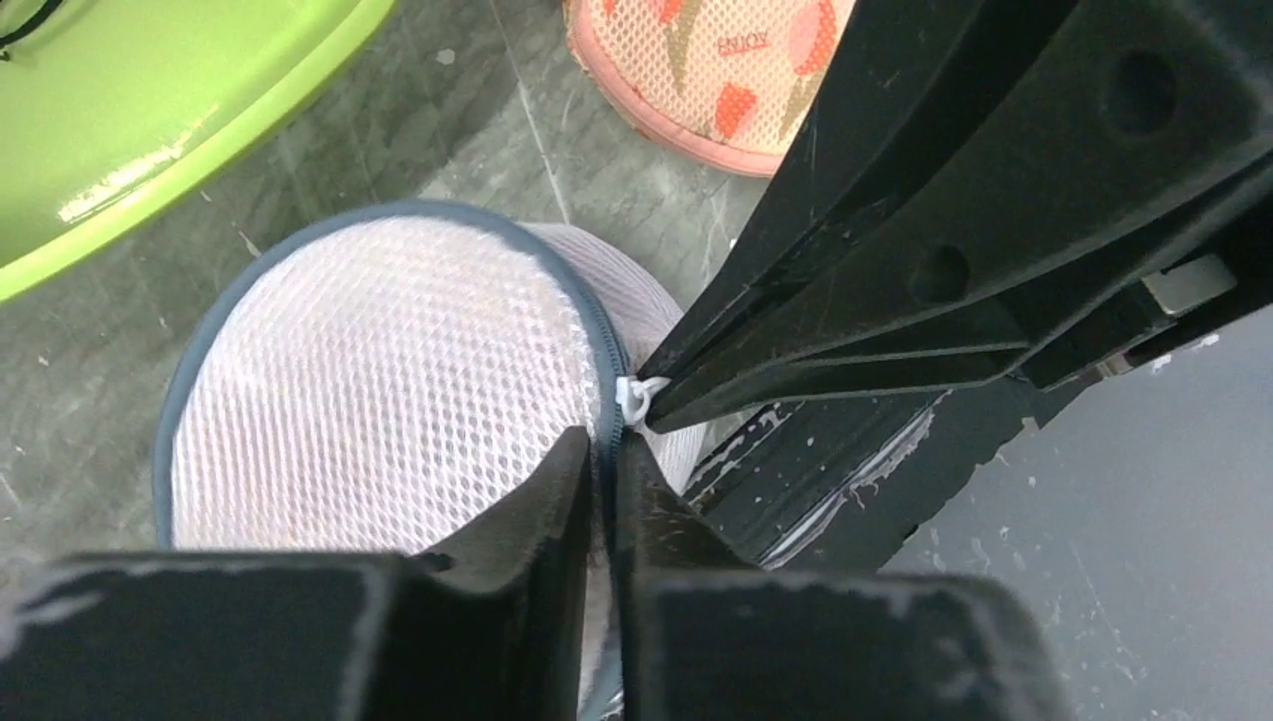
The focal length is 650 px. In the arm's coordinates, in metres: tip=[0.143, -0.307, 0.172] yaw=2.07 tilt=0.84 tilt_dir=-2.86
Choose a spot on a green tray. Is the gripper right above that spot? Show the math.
Green tray: at (147, 83)
Going straight down, the gripper lands at: (542, 374)
Offset right in the image ≈ -0.158 m
Offset up in the image ≈ 0.120 m
Image right, in the arm's axes = (cos(yaw), sin(yaw)) = (cos(2.07), sin(2.07)) = (-0.479, 0.878)
Image up, in the arm's axes = (-sin(yaw), cos(yaw)) = (-0.878, -0.479)
Move = offset right × image right + offset up × image up = -0.158 × (-0.479, 0.878) + 0.120 × (-0.878, -0.479) = (-0.030, -0.196) m
Target = tip + move = (0.143, -0.307) + (-0.030, -0.196) = (0.113, -0.503) m
Length of the move = √((-0.030)² + (-0.196)²) = 0.198 m
Lined up (within 0.02 m)? 0.198 ≥ 0.02, so no
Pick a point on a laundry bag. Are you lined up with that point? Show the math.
Laundry bag: at (431, 334)
Going straight down, the gripper lands at: (542, 374)
Offset right in the image ≈ -0.041 m
Offset up in the image ≈ 0.023 m
Image right, in the arm's axes = (cos(yaw), sin(yaw)) = (cos(2.07), sin(2.07)) = (-0.479, 0.878)
Image up, in the arm's axes = (-sin(yaw), cos(yaw)) = (-0.878, -0.479)
Move = offset right × image right + offset up × image up = -0.041 × (-0.479, 0.878) + 0.023 × (-0.878, -0.479) = (-0.001, -0.047) m
Target = tip + move = (0.143, -0.307) + (-0.001, -0.047) = (0.142, -0.354) m
Length of the move = √((-0.001)² + (-0.047)²) = 0.047 m
Lined up (within 0.02 m)? 0.047 ≥ 0.02, so no
